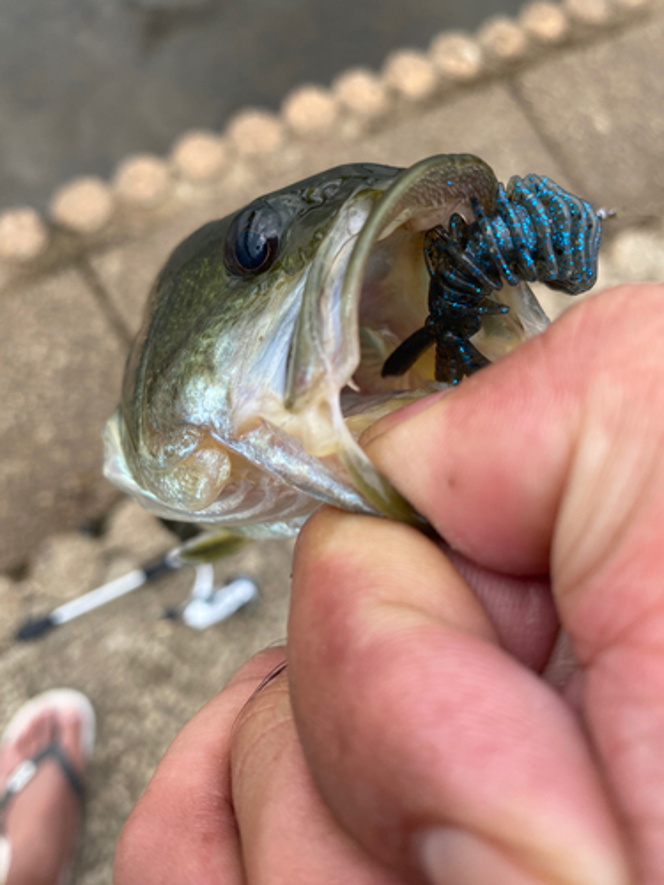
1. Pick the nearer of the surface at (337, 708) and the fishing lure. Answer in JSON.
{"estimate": "surface at (337, 708)"}
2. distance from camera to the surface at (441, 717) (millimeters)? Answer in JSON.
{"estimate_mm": 117}
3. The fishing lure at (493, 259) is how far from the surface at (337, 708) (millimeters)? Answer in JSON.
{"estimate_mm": 86}
